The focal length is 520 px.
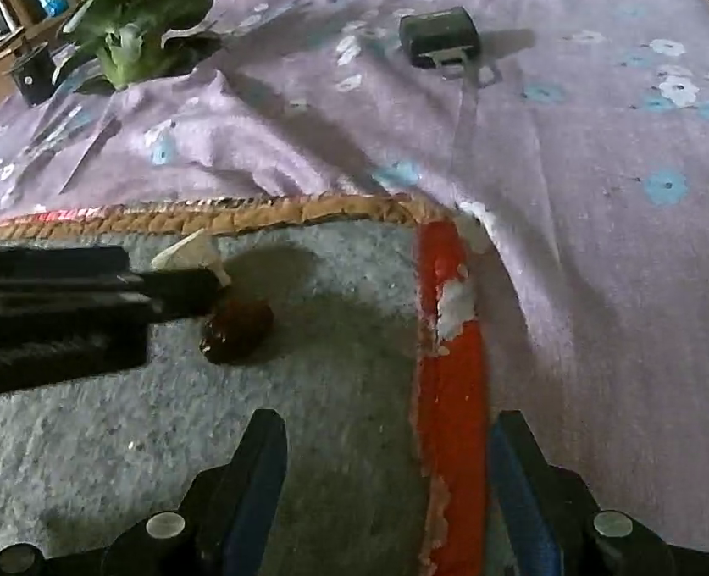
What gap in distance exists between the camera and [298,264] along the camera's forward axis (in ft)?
0.699

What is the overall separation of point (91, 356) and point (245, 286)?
0.103 metres

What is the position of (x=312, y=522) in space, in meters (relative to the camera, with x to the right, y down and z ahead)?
(-0.013, 0.070, 0.145)

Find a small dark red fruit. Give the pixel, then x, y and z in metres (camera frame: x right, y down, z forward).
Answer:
[235, 329], at (-0.043, 0.015, 0.186)

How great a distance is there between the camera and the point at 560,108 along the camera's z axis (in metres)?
0.256

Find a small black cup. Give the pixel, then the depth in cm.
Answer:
(34, 77), 52.3 cm

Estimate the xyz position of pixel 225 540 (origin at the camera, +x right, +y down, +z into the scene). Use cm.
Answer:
(-2.1, 4.0, 7.4)

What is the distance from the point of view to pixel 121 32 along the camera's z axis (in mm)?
375

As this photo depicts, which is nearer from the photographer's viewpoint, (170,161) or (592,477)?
(592,477)

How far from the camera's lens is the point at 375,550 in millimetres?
134

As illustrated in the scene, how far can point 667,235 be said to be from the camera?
183mm

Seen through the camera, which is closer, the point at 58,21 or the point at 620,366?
the point at 620,366

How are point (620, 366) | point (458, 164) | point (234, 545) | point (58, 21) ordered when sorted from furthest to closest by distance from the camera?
point (58, 21) > point (458, 164) > point (620, 366) > point (234, 545)

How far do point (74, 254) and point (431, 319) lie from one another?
0.148 metres

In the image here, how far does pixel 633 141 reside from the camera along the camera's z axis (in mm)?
223

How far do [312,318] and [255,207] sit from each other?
0.075 m

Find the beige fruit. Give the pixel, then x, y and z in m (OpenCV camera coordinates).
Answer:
(189,252), at (-0.067, -0.014, 0.206)

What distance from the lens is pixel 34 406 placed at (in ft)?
0.673

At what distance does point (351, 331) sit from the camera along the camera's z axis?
18.6cm

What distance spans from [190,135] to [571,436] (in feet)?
0.909
